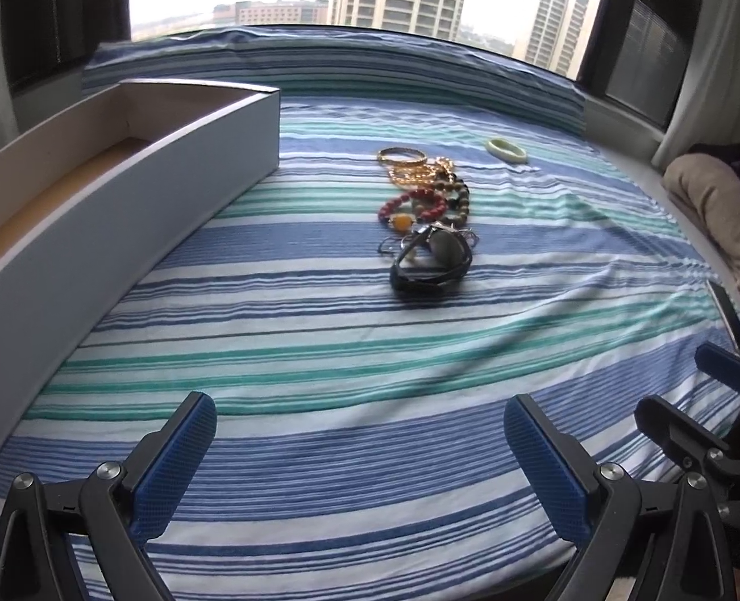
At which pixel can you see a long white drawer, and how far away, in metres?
(94, 216), 0.182 metres

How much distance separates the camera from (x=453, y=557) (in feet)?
0.518

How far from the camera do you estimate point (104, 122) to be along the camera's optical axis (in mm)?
364

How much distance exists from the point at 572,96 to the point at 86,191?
100.6 centimetres

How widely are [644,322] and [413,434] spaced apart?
311 millimetres

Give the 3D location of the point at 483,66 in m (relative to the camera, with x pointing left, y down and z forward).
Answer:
(-0.256, -0.516, 0.623)

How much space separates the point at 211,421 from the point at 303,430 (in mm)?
101

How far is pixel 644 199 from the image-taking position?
0.582 metres

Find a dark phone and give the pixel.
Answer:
(729, 316)

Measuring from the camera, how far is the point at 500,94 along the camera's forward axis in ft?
2.181

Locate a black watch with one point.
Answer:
(432, 264)

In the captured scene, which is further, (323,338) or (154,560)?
(323,338)

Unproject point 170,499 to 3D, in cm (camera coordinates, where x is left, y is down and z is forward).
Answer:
(5.3, 5.4, 7.2)

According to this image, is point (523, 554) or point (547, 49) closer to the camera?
point (523, 554)

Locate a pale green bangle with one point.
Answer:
[507,149]

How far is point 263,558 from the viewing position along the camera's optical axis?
14.5 cm

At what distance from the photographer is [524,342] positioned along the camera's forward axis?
27.1 cm

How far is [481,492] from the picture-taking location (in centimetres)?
18.7

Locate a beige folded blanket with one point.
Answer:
(719,222)

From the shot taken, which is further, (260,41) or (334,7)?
(334,7)

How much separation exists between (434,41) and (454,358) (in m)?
0.706

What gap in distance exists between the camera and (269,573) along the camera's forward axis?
0.459ft
